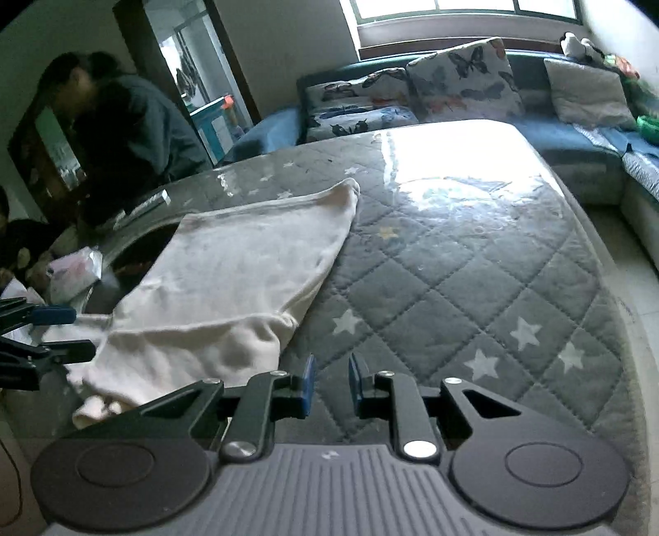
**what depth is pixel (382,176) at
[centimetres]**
37.6

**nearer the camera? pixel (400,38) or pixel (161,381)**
pixel (161,381)

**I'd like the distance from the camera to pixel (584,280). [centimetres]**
18.1

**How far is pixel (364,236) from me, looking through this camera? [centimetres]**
29.5

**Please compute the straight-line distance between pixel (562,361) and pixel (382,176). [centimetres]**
30.5

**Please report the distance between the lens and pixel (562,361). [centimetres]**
15.0

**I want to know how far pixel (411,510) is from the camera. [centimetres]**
3.9

